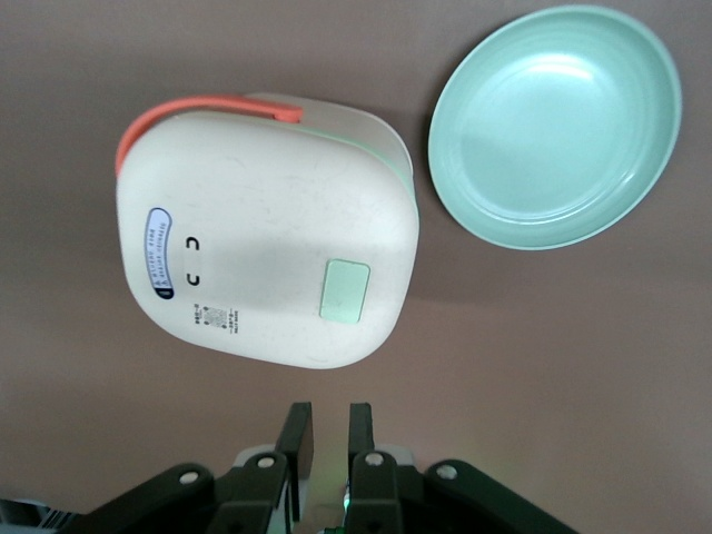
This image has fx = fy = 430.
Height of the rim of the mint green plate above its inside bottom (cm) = 1.7
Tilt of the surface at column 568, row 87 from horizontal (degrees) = 1
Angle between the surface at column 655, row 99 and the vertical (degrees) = 65
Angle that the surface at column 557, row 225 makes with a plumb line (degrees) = 62
